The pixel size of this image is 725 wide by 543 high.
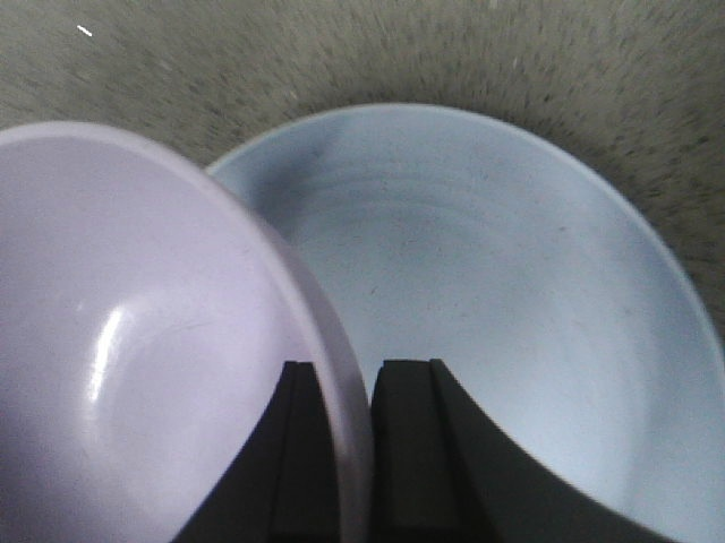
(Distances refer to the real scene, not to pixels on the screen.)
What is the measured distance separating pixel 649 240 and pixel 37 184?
0.17m

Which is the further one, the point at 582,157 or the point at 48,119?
the point at 48,119

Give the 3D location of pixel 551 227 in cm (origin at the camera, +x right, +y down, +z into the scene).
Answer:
(6.5, -0.8, 19.5)

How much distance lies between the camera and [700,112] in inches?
8.10

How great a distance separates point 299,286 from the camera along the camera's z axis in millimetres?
101

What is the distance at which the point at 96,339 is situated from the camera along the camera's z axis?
0.509 ft

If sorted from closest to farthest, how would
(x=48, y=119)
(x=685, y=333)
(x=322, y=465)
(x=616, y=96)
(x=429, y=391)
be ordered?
(x=322, y=465), (x=429, y=391), (x=685, y=333), (x=616, y=96), (x=48, y=119)

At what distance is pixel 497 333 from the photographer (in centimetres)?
19.7

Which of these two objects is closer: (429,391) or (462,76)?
(429,391)

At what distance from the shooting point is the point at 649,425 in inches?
6.93

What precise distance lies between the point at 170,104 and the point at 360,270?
0.14 meters

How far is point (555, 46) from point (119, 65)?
22.1 cm

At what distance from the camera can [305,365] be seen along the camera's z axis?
0.11 meters

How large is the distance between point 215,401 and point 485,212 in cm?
11.4

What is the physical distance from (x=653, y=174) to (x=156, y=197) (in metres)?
0.17

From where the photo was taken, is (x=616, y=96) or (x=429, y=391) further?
(x=616, y=96)

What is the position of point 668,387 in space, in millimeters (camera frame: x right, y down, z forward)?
(94, 42, 174)

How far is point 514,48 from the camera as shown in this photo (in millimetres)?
235

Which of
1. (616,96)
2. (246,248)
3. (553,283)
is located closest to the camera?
(246,248)

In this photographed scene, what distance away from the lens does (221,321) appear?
0.483 feet

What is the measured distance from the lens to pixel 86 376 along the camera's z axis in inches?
6.14

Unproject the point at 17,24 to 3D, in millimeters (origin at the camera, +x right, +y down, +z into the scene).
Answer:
(-206, -135, 339)

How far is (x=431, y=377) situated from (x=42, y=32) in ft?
1.09
